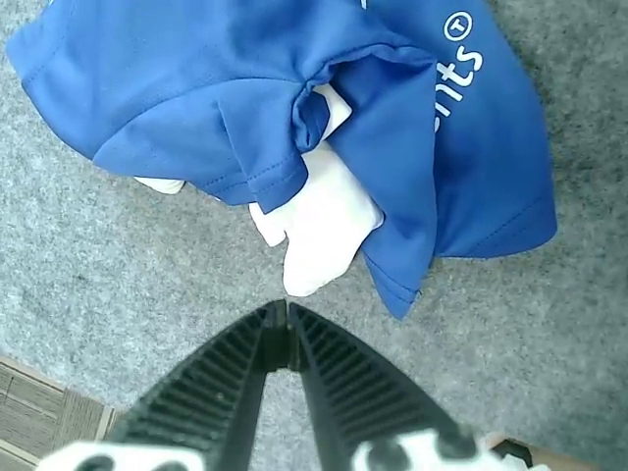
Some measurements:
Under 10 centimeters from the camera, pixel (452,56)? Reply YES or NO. NO
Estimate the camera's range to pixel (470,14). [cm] It's about 19.7 centimeters away.
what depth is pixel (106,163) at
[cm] Approximately 19.9 centimeters.
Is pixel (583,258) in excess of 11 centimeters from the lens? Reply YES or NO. YES
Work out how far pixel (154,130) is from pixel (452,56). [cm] Around 13.7 centimeters, point to point.
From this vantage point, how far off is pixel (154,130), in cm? 18.4 centimeters from the camera.
